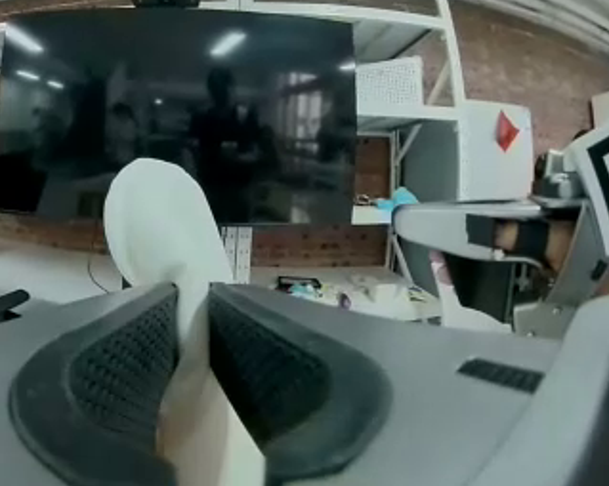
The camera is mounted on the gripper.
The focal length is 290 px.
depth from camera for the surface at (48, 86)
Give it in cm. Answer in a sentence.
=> The camera is separated from the surface at (48, 86) by 51.9 centimeters.
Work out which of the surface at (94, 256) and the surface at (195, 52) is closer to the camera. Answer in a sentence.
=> Looking at the surface at (94, 256) and the surface at (195, 52), what sits nearer the lens is the surface at (195, 52).
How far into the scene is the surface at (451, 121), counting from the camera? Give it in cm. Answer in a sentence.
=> The surface at (451, 121) appears at a camera distance of 123.1 centimeters.
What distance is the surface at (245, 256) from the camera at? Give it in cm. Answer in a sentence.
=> Along the camera's viewing axis, the surface at (245, 256) is 108.5 centimeters out.
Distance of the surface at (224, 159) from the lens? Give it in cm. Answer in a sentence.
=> The estimated depth of the surface at (224, 159) from the camera is 80.1 centimeters.
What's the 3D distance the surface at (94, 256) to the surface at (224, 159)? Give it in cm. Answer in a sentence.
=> The straight-line distance between the surface at (94, 256) and the surface at (224, 159) is 125.7 centimeters.
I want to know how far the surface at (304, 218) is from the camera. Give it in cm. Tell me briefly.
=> The depth of the surface at (304, 218) is 95.7 centimeters.
